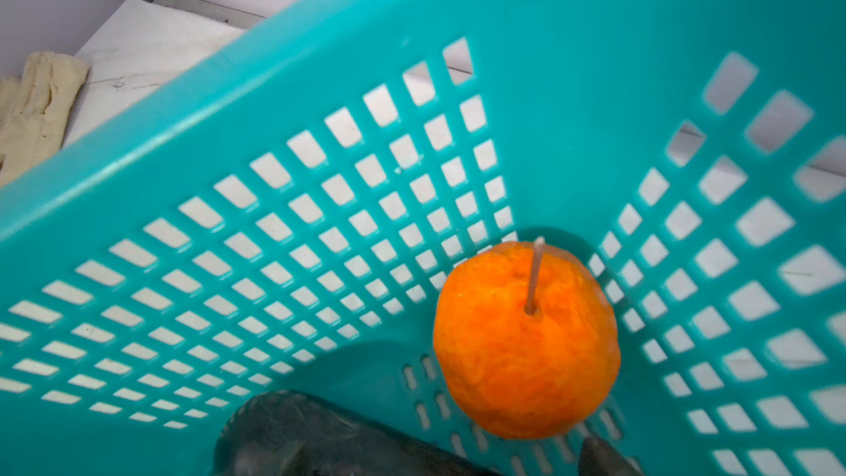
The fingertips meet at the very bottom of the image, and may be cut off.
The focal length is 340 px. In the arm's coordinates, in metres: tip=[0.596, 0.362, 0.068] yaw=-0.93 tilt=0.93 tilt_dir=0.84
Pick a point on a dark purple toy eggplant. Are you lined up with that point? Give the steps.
Dark purple toy eggplant: at (382, 474)
Where the gripper would land if lowered straight down: (445, 455)
Gap right in the picture ≈ -0.018 m
Gap up in the picture ≈ -0.004 m
Picture right, in the arm's axes = (cos(yaw), sin(yaw)) = (cos(-0.93), sin(-0.93)) = (0.598, -0.802)
Picture up, in the arm's axes = (-sin(yaw), cos(yaw)) = (0.802, 0.598)
Move = gap right × picture right + gap up × picture up = -0.018 × (0.598, -0.802) + (-0.004) × (0.802, 0.598) = (-0.014, 0.012) m
Goal = tip + move = (0.596, 0.362) + (-0.014, 0.012) = (0.582, 0.374) m
Distance to move = √((-0.014)² + 0.012²) = 0.018 m
Lined up (within 0.02 m)? 0.018 < 0.02, so yes
